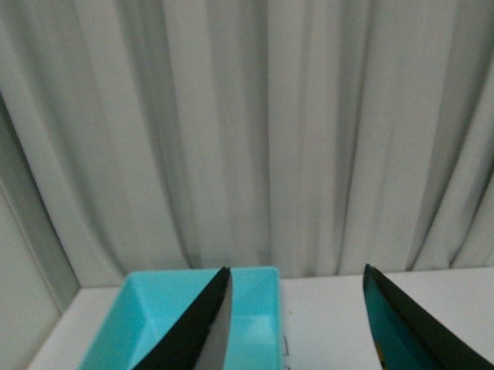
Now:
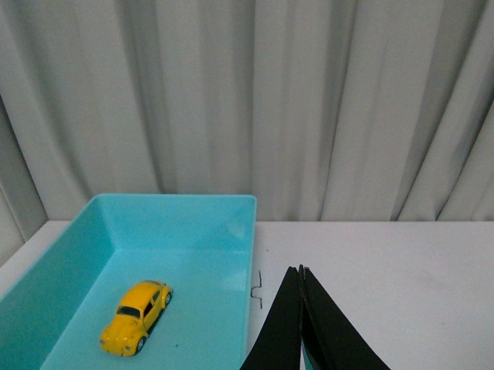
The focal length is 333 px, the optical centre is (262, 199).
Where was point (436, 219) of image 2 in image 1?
[449, 267]
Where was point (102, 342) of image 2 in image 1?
out of view
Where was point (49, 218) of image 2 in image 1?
[81, 286]
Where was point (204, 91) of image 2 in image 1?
[225, 174]
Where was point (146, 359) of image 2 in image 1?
out of view
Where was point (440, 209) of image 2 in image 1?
[453, 258]
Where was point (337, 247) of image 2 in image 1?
[357, 304]
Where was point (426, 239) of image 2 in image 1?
[442, 289]
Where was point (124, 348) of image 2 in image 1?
out of view
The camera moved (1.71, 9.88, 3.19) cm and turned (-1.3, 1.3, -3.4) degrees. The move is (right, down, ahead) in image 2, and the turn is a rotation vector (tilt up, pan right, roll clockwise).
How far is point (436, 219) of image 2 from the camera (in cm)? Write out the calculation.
Same point in image 1: (449, 267)
Lens distortion: small
With the camera's turn undone = (449, 267) rotated by (1.3, -1.3, 3.4) degrees = (434, 269)
Parallax in y = 269 − 219 = 50 px
Pixels from centre = 269 − 199 = 70 px
Depth = (focal length × move down − pixels from centre × move ahead) ÷ parallax = (333 × 9.88 − 70 × 3.19) ÷ 50 = (3290.04 − 223.3) ÷ 50 = 3066.74 ÷ 50 = 61.3 cm
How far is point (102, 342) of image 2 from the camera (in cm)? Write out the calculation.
Same point in image 1: out of view, so can't triangulate
Estimated depth ≈ 36.6 cm
